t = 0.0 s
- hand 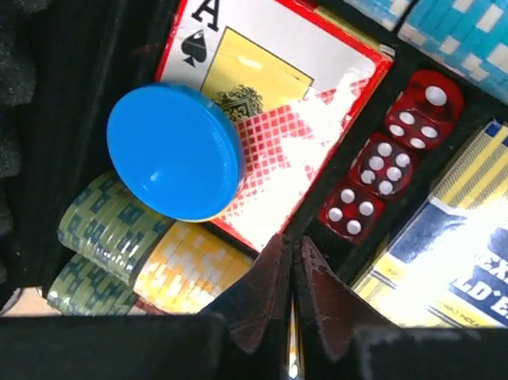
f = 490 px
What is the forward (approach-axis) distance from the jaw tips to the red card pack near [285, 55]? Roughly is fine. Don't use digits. Forty-one millimetres
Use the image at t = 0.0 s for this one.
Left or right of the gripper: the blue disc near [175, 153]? Left
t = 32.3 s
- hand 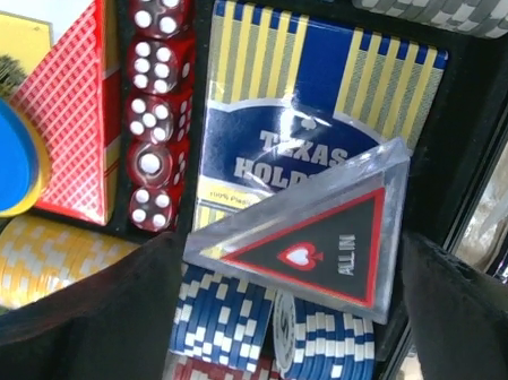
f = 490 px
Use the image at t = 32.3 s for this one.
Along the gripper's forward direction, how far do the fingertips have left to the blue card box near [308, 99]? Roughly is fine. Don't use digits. Twenty-nine millimetres
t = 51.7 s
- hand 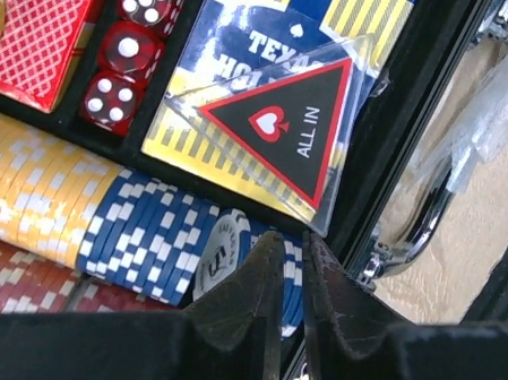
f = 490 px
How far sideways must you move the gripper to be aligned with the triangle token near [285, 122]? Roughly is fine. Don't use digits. Left: two millimetres
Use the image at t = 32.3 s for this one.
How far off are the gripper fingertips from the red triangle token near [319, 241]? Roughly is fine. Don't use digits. Eleven millimetres
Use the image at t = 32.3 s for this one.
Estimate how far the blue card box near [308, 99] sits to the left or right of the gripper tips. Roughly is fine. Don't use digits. Right: five millimetres
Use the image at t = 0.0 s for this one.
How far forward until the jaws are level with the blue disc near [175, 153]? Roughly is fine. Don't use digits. Thirty-one millimetres
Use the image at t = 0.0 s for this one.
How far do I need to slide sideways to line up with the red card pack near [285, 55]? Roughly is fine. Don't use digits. Left: two millimetres
